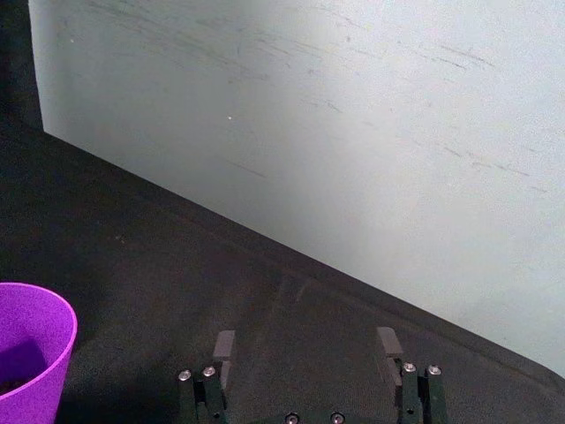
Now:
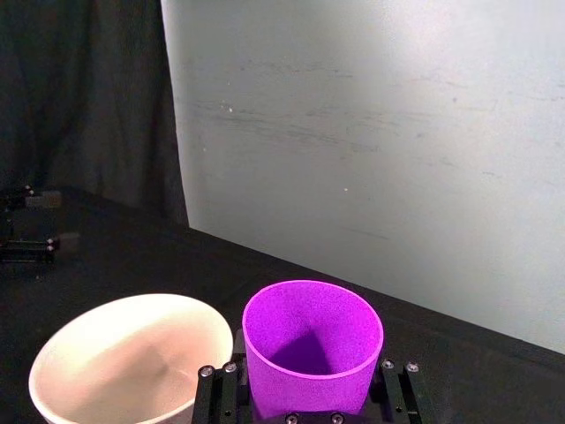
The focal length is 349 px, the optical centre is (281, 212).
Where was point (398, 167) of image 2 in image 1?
[285, 102]
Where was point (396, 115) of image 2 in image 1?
[291, 43]
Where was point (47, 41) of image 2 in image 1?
out of view
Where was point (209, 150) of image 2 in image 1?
[78, 43]
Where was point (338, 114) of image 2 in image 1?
[231, 29]
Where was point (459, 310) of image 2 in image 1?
[320, 255]
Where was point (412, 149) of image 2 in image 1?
[301, 85]
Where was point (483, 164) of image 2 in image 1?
[364, 113]
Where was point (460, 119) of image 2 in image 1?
[351, 61]
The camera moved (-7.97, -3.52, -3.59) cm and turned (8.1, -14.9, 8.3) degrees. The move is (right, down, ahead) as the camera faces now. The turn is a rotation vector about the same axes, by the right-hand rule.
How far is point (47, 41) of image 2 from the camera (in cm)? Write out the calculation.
In image 1: out of view, so can't triangulate
Estimated depth: about 71.7 cm
